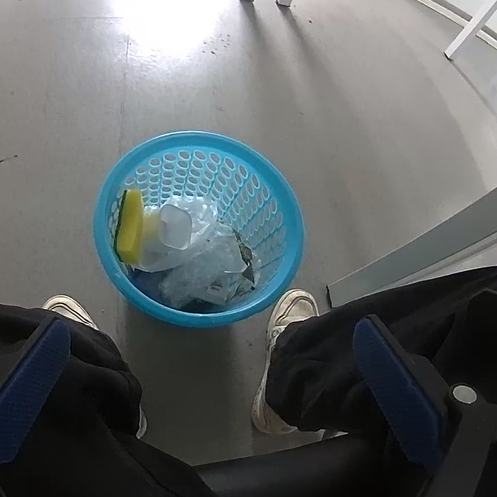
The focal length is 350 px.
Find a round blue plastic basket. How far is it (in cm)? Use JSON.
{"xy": [182, 163], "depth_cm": 52.3}
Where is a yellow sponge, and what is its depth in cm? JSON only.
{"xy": [127, 241], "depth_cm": 43.7}
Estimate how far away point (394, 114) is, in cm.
101.0
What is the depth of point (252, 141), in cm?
82.3
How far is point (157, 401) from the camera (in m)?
0.553
